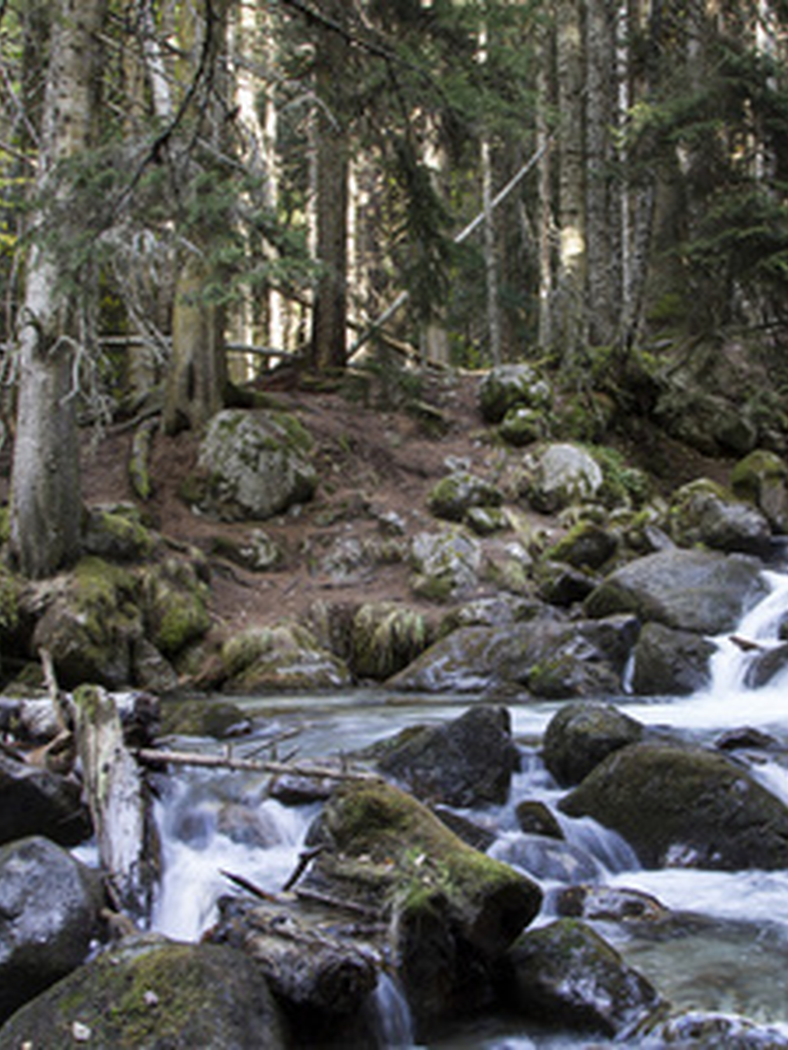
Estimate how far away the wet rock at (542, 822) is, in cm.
674.4
